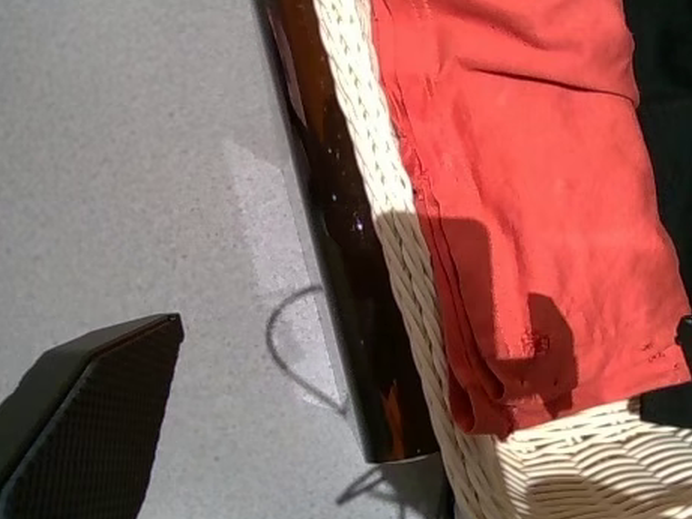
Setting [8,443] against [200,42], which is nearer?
[8,443]

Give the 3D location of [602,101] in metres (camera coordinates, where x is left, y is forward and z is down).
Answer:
(-0.112, 0.253, -0.069)

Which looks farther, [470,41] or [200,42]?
[200,42]

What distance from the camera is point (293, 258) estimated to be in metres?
0.665

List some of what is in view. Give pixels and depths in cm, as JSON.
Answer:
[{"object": "speckled grey floor", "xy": [69, 140], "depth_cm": 70.8}]

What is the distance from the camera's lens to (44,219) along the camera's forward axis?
700 millimetres

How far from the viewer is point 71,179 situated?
0.702 m

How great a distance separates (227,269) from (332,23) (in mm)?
455

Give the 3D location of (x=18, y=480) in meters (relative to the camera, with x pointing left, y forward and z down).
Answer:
(0.036, 0.064, 0.024)

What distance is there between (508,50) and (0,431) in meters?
0.247

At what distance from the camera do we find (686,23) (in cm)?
27.5

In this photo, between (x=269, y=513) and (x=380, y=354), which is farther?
(x=269, y=513)

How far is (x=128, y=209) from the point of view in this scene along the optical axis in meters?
0.688

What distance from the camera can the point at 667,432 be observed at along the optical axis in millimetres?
253

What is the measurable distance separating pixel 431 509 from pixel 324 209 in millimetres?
451

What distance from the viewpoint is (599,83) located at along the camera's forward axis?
0.253 meters

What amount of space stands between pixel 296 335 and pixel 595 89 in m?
0.462

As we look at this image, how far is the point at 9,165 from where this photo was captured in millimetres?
715
